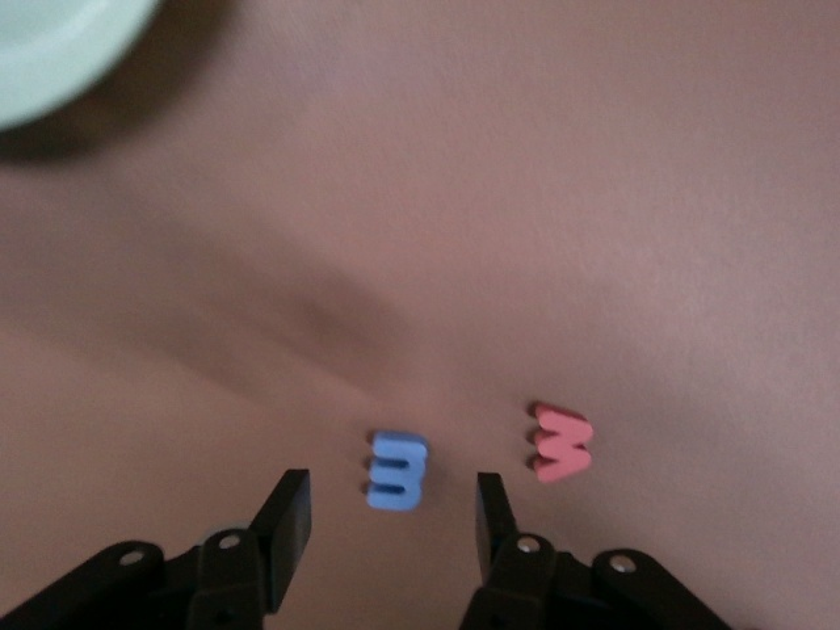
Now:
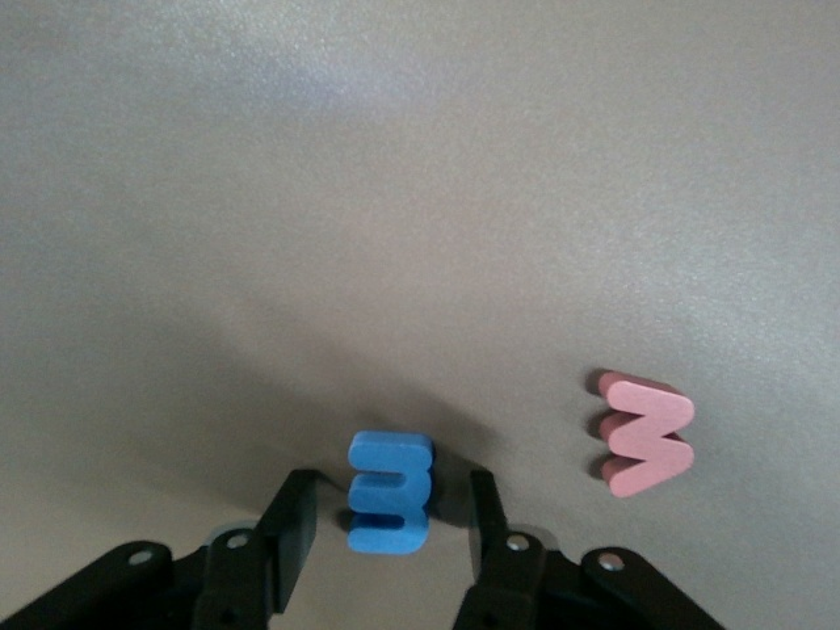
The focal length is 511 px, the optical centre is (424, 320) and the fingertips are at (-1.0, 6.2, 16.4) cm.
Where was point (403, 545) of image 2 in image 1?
[402, 504]
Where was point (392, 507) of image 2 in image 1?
[398, 481]
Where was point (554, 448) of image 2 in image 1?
[503, 447]
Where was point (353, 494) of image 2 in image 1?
[374, 472]
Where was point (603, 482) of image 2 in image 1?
[533, 471]
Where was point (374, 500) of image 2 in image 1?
[387, 476]
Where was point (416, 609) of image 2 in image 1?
[406, 545]
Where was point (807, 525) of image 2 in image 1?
[663, 505]
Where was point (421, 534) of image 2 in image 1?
[415, 498]
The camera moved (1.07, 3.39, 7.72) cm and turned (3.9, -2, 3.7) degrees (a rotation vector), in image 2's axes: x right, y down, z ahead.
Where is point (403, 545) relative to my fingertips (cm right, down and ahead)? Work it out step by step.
Same point in image 1: (402, 504)
Lens distortion: small
With the camera's turn undone = (402, 504) rotated by (-3.9, 2, -3.7) degrees = (433, 545)
Disparity in x = 433 - 403 = 30 px
Pixels from centre = 433 - 424 = 9 px
Depth = (focal length * move right - pixels from centre * move ahead) / disparity = (511 * 1.07 - 9 * 7.72) / 30 = (546.77 - 69.48) / 30 = 477.29 / 30 = 15.9 cm
Right of the camera = (x - centre x) * depth / focal length = (403 - 424) * 15.9 / 511 = -0.7 cm
Down from the camera = (y - centre y) * depth / focal length = (545 - 320) * 15.9 / 511 = 7.0 cm
From the fingertips = (right, down, depth) - fingertips = (-0.7, 7.0, 15.9) - (-1.0, 6.2, 16.4) = (0.3, 0.8, -0.5) cm
Between the fingers? yes
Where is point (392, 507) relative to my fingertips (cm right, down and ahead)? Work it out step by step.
Same point in image 1: (398, 481)
Lens distortion: small
With the camera's turn undone = (398, 481) rotated by (-3.9, 2, -3.7) degrees = (427, 521)
Disparity in x = 427 - 392 = 35 px
Pixels from centre = 427 - 424 = 3 px
Depth = (focal length * move right - pixels from centre * move ahead) / disparity = (511 * 1.07 - 3 * 7.72) / 35 = (546.77 - 23.16) / 35 = 523.61 / 35 = 15.0 cm
Right of the camera = (x - centre x) * depth / focal length = (392 - 424) * 15.0 / 511 = -0.9 cm
Down from the camera = (y - centre y) * depth / focal length = (507 - 320) * 15.0 / 511 = 5.5 cm
From the fingertips = (right, down, depth) - fingertips = (-0.9, 5.5, 15.0) - (-1.0, 6.2, 16.4) = (0.1, -0.7, -1.4) cm
Between the fingers? yes
